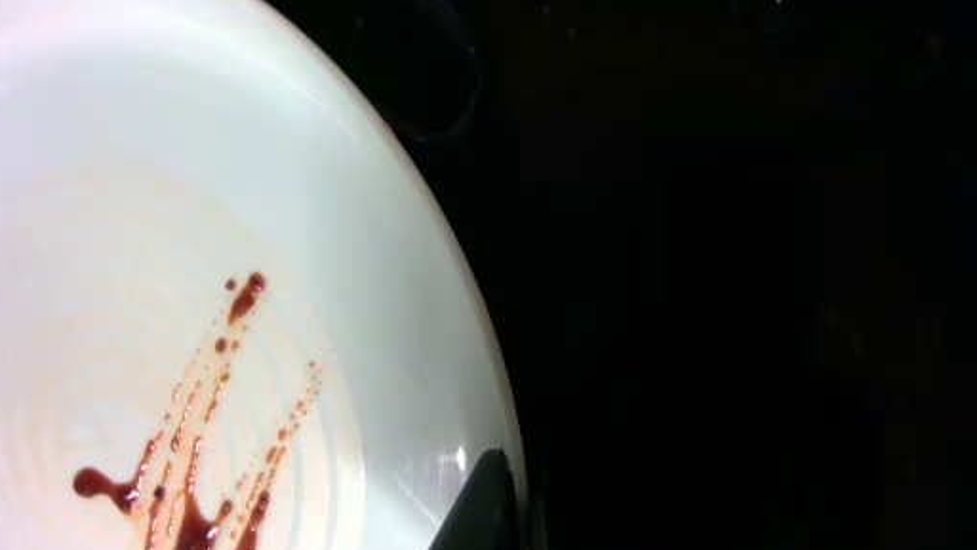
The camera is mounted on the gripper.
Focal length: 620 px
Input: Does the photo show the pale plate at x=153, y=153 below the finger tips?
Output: No.
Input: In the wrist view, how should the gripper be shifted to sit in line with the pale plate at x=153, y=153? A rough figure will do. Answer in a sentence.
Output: The move is 6 centimeters to the left and 5 centimeters up.
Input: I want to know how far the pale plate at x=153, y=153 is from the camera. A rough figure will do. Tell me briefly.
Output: Looks like 11 centimeters.
